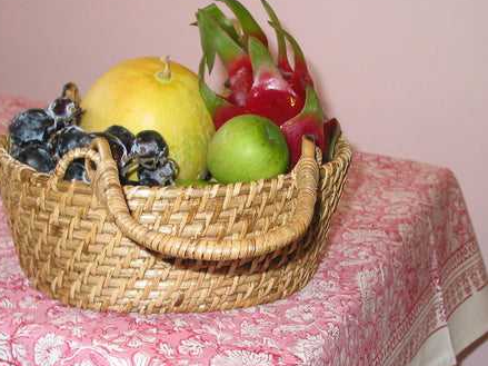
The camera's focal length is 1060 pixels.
(1) I want the one farther from the camera, the woven basket handle seen at (199, 246) or the cluster of dark fruit seen at (67, 135).
Solution: cluster of dark fruit
(2) Quick one: is the green apple under 4 cm wide? Yes or no?
Solution: no
(3) Give an estimate of the overall length of the cluster of dark fruit seen at (67, 135). (Unit: centimetres)
Solution: 14.4
(4) how long the woven basket handle seen at (199, 246) in real life
(Unit: centimetres)
Solution: 19.1
(5) So how far away from us is the basket rim in this picture? (Unit: centimetres)
Solution: 81.5
